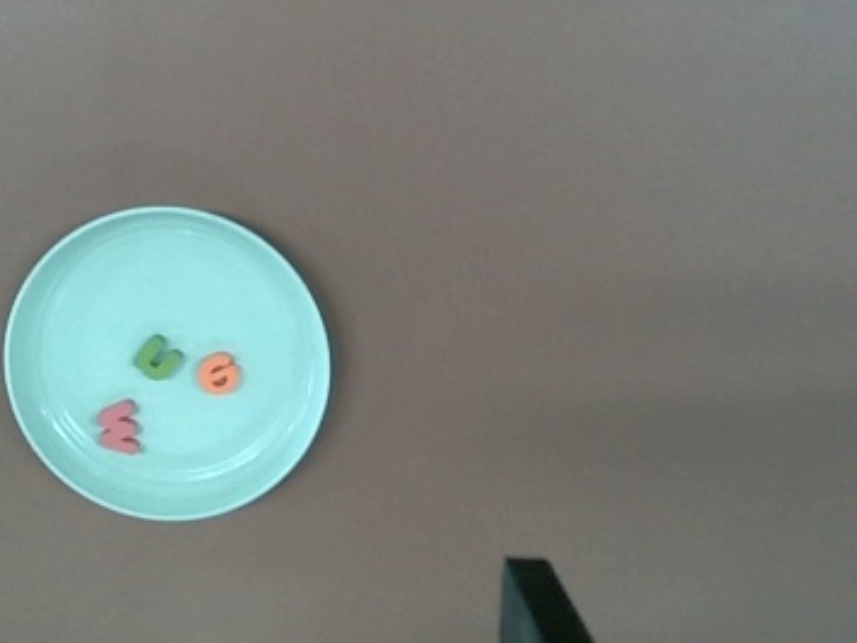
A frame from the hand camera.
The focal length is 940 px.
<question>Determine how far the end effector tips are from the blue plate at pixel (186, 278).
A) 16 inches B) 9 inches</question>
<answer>A</answer>
